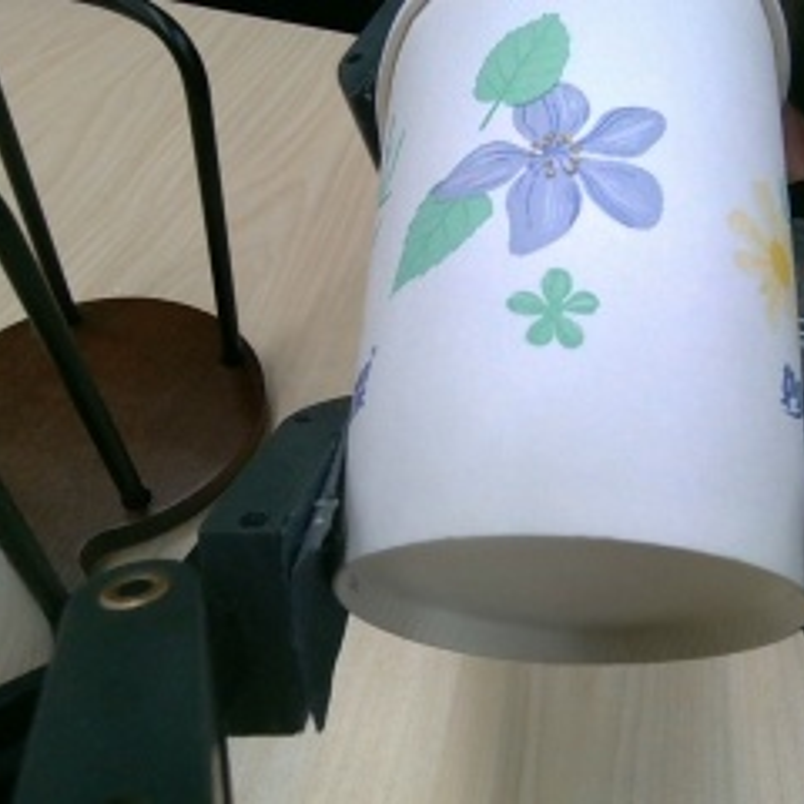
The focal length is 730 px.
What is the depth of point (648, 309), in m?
0.065
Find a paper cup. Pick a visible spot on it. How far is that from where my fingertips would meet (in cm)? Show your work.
Where the fingertips would meet: at (554, 450), depth ~ 11.4 cm
Paper cup: at (577, 477), depth ~ 5.9 cm
Ahead = object depth - fingertip depth = 5.9 - 11.4 = -5.5 cm
Right of the fingertips ~ -0.3 cm
Down from the fingertips ~ -0.1 cm
Distance = sqrt(ahead**2 + right**2 + down**2) = sqrt((-5.5)**2 + (-0.3)**2 + (-0.1)**2) = 5.5 cm
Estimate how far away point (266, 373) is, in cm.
27.7
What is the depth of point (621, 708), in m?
0.205
